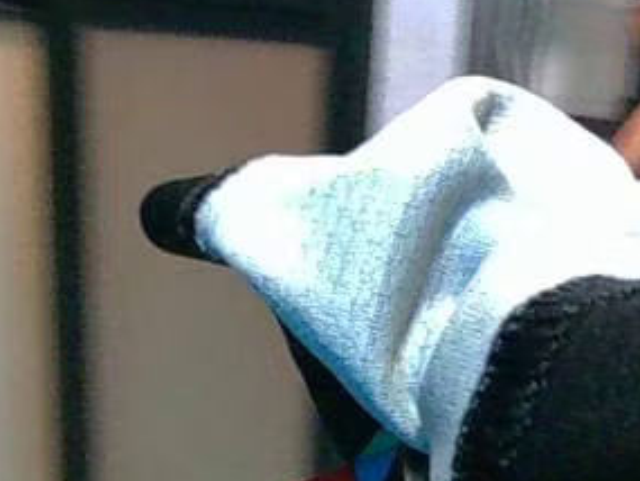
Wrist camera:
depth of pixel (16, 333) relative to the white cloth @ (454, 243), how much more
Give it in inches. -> 32.8
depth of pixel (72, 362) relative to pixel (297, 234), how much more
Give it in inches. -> 34.4
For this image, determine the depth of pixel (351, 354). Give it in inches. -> 3.6
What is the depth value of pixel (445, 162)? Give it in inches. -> 3.7
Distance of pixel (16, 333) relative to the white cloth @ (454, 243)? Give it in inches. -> 35.2
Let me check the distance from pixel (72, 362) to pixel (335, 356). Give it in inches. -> 36.5
